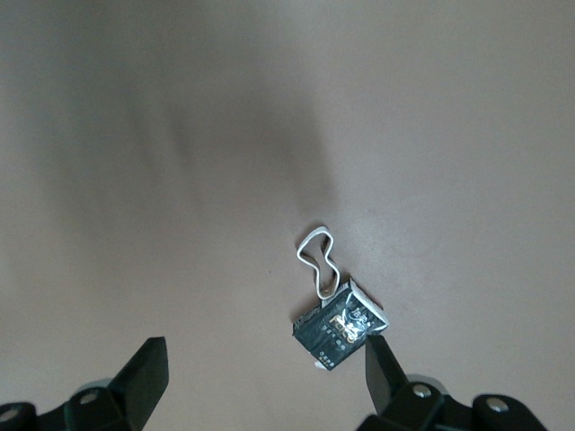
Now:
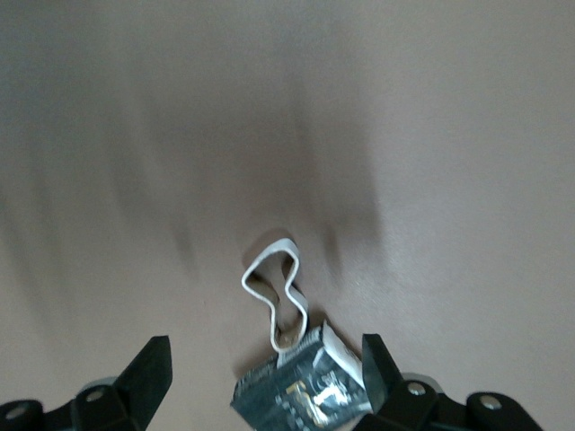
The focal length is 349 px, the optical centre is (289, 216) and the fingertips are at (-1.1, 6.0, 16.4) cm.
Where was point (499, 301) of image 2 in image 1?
[461, 260]
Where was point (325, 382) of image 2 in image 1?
[354, 315]
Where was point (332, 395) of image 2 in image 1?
[359, 322]
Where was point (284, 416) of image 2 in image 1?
[328, 338]
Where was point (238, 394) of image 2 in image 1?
[297, 328]
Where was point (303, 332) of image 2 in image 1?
[337, 285]
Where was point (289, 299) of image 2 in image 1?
[327, 264]
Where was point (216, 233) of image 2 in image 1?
[277, 225]
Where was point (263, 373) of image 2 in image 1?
[313, 313]
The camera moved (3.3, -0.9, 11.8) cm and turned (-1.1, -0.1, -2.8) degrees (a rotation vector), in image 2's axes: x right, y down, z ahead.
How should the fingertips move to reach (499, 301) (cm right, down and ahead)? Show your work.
Match in image 1: (461, 260)
Lens distortion: small
With the camera's turn undone = (461, 260) rotated by (1.1, 0.1, 2.8) degrees = (459, 262)
Shift in x = 459 − 499 = -40 px
Pixels from centre = 459 − 289 = 170 px
Depth = (focal length × move right − pixels from centre × move ahead) ÷ shift = (349 × 3.3 − 170 × 11.8) ÷ (-40) = (1151.7 − 2006) ÷ (-40) = -854.3 ÷ (-40) = 21.4 cm
Right of the camera ≈ 13.0 cm
Down from the camera ≈ 5.3 cm
Offset = (right, down, depth) − fingertips = (13.0, 5.3, 21.4) − (-1.1, 6.0, 16.4) = (14.1, -0.7, 5.0) cm
Between the fingers? no
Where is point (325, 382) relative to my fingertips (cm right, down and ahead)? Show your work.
Match in image 1: (354, 315)
Lens distortion: small
With the camera's turn undone = (354, 315) rotated by (1.1, 0.1, 2.8) degrees = (350, 311)
Shift in y = 311 − 382 = -71 px
Pixels from centre = 311 − 216 = 95 px
Depth = (focal length × move down − pixels from centre × move ahead) ÷ shift = (349 × (-0.9) − 95 × 11.8) ÷ (-71) = (-314.1 − 1121) ÷ (-71) = -1435.1 ÷ (-71) = 20.2 cm
Right of the camera = (x − centre x) × depth ÷ focal length = (325 − 289) × 20.2 ÷ 349 = 2.1 cm
Down from the camera = (y − centre y) × depth ÷ focal length = (382 − 216) × 20.2 ÷ 349 = 9.6 cm
Offset = (right, down, depth) − fingertips = (2.1, 9.6, 20.2) − (-1.1, 6.0, 16.4) = (3.2, 3.6, 3.8) cm
Between the fingers? no
